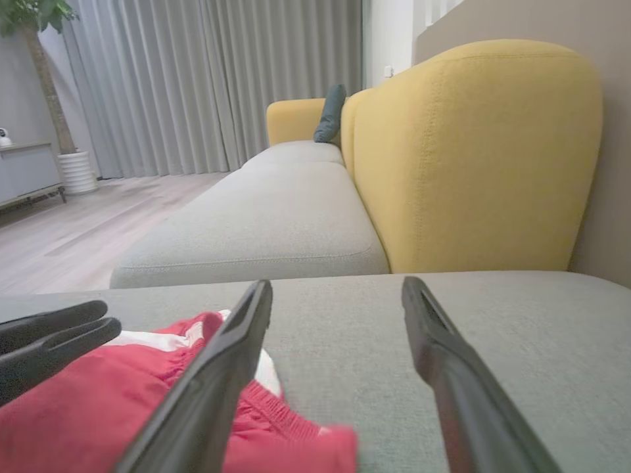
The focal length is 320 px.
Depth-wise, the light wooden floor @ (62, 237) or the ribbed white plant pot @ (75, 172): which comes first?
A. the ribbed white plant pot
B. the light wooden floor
B. the light wooden floor

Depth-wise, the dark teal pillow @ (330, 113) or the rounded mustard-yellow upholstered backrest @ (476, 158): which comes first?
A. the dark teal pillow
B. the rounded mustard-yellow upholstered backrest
B. the rounded mustard-yellow upholstered backrest

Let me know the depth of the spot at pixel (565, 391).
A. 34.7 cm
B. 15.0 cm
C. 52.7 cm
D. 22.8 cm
D. 22.8 cm

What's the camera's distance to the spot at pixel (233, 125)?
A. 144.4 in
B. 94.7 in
A. 144.4 in

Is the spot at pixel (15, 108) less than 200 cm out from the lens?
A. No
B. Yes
A. No

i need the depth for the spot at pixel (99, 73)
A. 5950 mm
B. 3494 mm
B. 3494 mm

